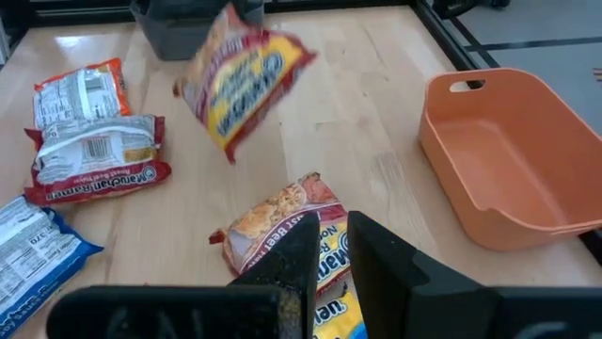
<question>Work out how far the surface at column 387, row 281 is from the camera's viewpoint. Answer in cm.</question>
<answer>6.8</answer>
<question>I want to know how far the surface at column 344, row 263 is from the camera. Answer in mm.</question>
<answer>268</answer>
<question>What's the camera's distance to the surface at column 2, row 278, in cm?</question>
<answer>25.9</answer>
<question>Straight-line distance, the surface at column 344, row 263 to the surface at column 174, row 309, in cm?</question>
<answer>24.8</answer>
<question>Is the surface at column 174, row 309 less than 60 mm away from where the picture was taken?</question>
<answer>yes</answer>
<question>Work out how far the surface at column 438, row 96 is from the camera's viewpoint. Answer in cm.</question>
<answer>36.8</answer>
